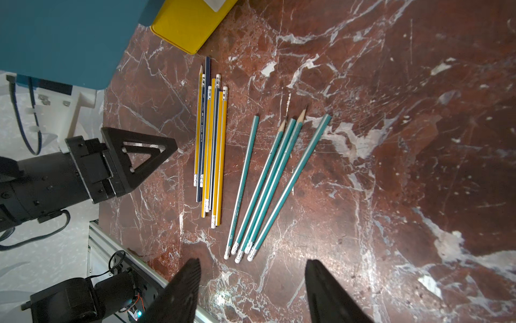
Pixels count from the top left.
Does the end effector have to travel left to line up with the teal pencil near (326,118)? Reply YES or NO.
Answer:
NO
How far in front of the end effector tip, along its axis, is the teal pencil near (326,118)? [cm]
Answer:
12.1 cm
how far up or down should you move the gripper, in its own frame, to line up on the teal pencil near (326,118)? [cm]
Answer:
4.3 cm up
